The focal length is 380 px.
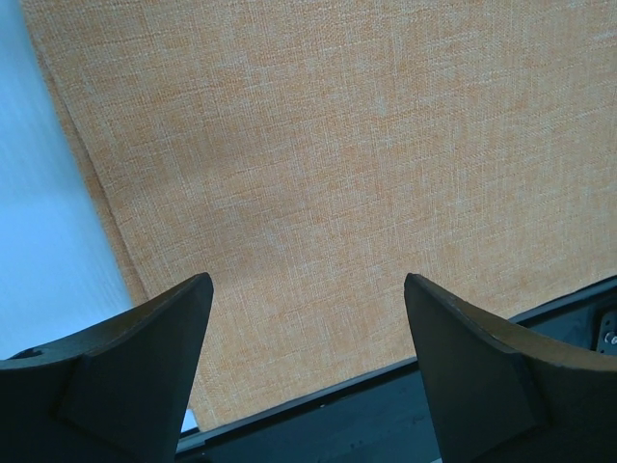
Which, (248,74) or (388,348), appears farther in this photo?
(388,348)

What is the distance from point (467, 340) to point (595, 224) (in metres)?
0.329

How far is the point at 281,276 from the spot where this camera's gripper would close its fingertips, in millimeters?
112

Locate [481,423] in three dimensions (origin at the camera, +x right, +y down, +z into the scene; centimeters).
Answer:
(3.8, 4.1, 8.3)

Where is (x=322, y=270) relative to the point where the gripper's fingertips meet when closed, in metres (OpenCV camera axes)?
(0.009, 0.006, 0.119)

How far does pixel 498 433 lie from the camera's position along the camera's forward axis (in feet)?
0.247

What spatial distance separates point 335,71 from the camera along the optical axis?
0.226 metres

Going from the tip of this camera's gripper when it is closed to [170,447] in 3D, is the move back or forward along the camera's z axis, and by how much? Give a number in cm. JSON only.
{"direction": "back", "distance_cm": 4.2}

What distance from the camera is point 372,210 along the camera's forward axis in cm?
26.5

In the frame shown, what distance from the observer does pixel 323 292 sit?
27.4 centimetres

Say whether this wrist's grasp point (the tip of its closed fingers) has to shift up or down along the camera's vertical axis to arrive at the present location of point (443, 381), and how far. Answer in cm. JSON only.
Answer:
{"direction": "down", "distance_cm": 2.4}

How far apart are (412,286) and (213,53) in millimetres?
159

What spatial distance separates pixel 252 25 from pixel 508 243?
0.255m

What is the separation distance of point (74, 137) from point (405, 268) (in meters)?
0.229

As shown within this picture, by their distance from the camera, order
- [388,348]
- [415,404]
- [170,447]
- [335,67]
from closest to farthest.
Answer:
[170,447]
[335,67]
[388,348]
[415,404]

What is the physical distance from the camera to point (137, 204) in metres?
0.209

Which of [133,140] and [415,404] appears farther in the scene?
[415,404]

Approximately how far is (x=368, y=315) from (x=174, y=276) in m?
0.145

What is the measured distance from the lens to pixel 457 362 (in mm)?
96

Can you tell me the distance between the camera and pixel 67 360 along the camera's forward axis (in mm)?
65

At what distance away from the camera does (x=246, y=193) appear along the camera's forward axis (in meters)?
0.233

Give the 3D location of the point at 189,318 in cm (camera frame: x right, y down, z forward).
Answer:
(-4.0, 2.6, 12.2)

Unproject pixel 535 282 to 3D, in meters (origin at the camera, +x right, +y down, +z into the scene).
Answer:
(0.199, 0.040, 0.333)

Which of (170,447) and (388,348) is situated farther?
(388,348)

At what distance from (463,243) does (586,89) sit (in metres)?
0.148

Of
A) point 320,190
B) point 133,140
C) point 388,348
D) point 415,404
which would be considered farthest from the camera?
point 415,404

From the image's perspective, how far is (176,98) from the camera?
20.2cm
